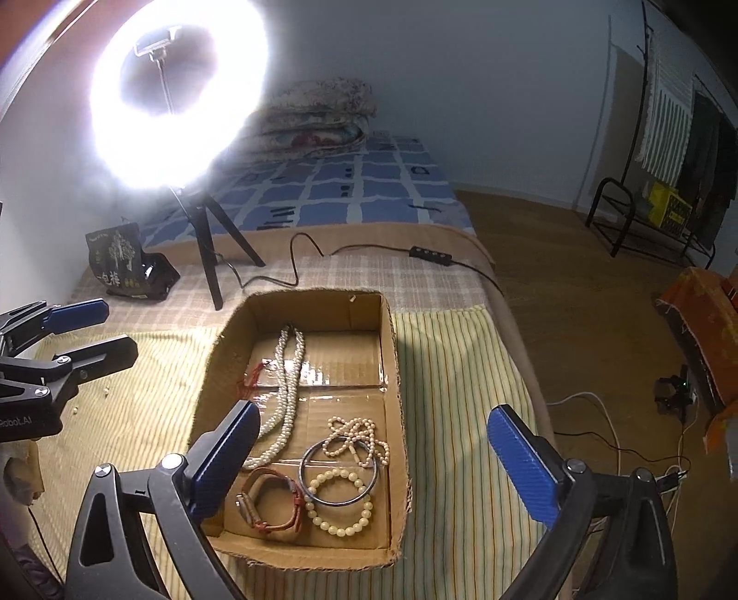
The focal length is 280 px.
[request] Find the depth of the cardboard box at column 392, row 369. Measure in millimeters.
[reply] 252 mm
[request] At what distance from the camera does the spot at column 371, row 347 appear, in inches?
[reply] 12.9 in
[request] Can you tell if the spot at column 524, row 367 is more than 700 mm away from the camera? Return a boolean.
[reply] false
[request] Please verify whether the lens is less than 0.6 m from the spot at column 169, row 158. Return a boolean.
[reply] true
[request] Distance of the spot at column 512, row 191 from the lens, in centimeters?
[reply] 151.2 cm
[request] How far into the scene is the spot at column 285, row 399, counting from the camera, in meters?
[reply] 0.274 m
